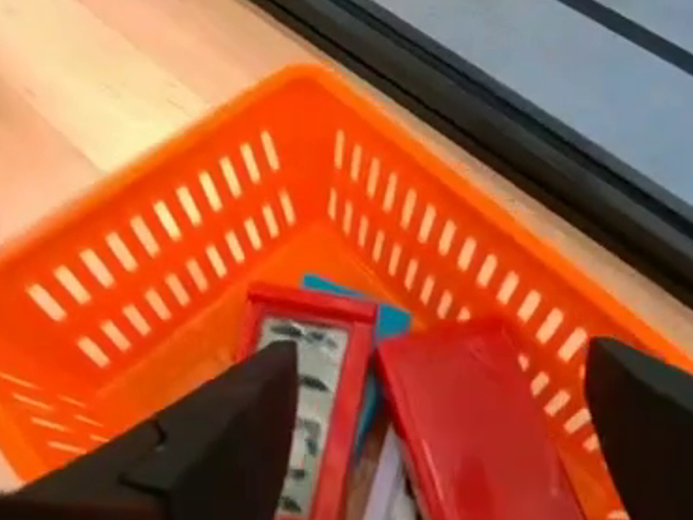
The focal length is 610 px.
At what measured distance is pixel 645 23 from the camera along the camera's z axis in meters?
1.474

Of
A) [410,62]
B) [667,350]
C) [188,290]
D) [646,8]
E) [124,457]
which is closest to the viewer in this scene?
[124,457]

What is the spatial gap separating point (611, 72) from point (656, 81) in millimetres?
106

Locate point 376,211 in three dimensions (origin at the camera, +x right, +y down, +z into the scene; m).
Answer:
(0.009, -0.014, 0.180)

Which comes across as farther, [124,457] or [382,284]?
[382,284]

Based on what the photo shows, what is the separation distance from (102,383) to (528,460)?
119 millimetres

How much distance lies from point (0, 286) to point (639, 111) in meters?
1.414

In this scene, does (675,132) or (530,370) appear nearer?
(530,370)

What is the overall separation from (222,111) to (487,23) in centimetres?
142.0

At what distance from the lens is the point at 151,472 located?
6.3 cm

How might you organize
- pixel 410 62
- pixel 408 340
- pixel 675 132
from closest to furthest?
pixel 408 340
pixel 410 62
pixel 675 132

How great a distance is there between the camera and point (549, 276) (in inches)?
5.58

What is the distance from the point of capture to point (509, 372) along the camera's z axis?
5.90 inches

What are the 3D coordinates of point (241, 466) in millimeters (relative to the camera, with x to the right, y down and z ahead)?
(-13, 26, 79)

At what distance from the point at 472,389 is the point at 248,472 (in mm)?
79

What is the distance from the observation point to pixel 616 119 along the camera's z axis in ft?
4.240

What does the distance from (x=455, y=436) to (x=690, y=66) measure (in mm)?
1541

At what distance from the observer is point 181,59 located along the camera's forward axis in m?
0.251

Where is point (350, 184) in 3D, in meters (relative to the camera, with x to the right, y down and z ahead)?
(0.002, -0.022, 0.183)

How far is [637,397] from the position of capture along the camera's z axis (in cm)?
8.4

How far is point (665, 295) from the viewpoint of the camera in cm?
19.4

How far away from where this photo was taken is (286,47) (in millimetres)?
254
